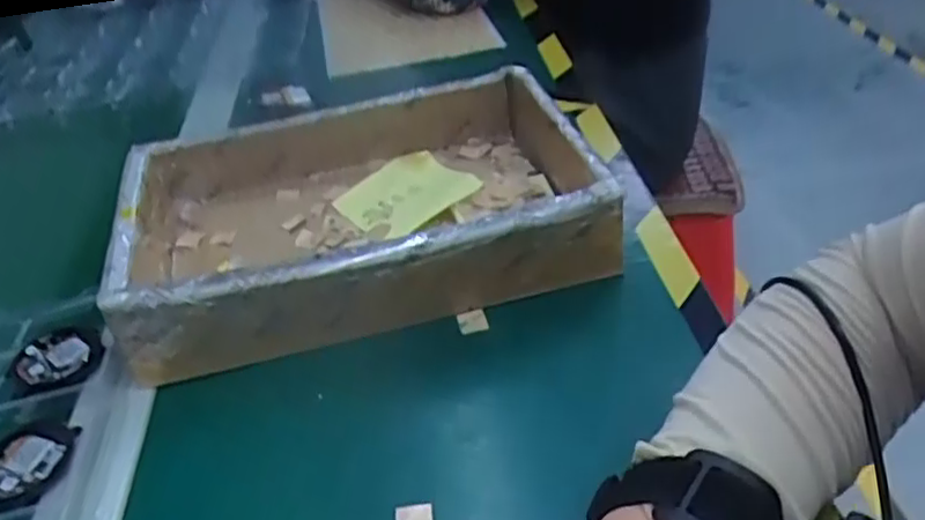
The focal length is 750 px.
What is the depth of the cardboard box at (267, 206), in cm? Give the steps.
Endpoints: (95, 300), (617, 182)
Actual size: about 32.6 cm
Size in pixels = sqrt((617 - 95)^2 + (300 - 182)^2) = 535 px
Depth = focal length * actual size / size in pixels = 750 * 32.6 / 535 = 45.7 cm
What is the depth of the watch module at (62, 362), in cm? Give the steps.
Endpoints: (8, 374), (104, 348)
Actual size: about 5.4 cm
Size in pixels = sqrt((104 - 8)^2 + (374 - 348)^2) = 99 px
Depth = focal length * actual size / size in pixels = 750 * 5.4 / 99 = 40.9 cm
